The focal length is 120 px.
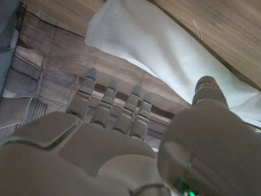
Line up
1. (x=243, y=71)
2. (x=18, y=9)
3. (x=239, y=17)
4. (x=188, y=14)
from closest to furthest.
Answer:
1. (x=239, y=17)
2. (x=188, y=14)
3. (x=243, y=71)
4. (x=18, y=9)

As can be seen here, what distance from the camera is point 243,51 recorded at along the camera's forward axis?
16.1cm

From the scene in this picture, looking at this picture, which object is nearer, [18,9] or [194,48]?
[194,48]

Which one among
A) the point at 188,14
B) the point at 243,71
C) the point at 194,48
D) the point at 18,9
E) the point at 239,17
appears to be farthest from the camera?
the point at 18,9

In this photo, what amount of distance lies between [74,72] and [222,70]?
0.57 metres

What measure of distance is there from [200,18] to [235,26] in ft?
0.11

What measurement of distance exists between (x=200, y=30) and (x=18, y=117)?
812mm

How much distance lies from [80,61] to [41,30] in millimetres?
218

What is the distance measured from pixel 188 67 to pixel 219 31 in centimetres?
5.1

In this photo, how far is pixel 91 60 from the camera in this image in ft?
1.92

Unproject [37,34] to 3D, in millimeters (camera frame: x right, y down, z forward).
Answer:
(-436, -274, 555)

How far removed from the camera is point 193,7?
0.13 meters

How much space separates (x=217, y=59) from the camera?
0.693 ft

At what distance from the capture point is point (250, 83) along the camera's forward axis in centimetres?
24.1

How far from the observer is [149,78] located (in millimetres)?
632

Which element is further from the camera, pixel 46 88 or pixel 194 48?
pixel 46 88

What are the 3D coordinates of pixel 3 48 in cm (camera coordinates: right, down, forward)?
(-54.1, -19.5, 49.3)

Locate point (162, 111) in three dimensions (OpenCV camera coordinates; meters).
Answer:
(0.168, 0.067, 0.653)

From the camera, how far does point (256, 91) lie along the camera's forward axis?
231 millimetres

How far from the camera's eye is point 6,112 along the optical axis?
558 mm

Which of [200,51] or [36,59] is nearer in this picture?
[200,51]

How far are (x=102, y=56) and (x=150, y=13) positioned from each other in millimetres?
465

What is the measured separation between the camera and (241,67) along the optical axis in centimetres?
20.1
